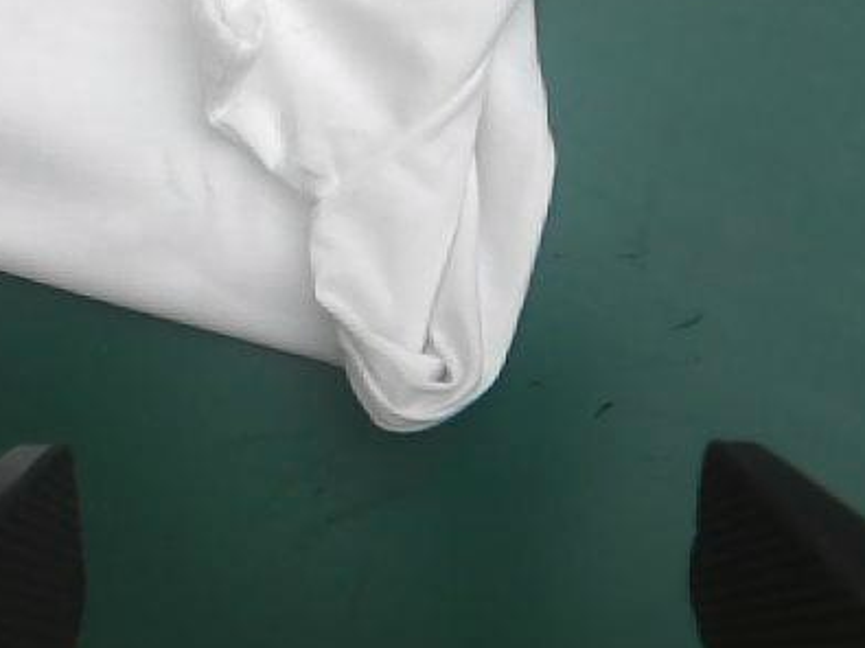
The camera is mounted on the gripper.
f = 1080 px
**Question:** In the picture, is moving to the T-shirt at (154, 36) from the centre a move towards or away from the right edge?
**Answer:** away from

**Question:** If you covered the left half of this photo with your hand, would most of the T-shirt at (154, 36) still be visible?
**Answer:** no

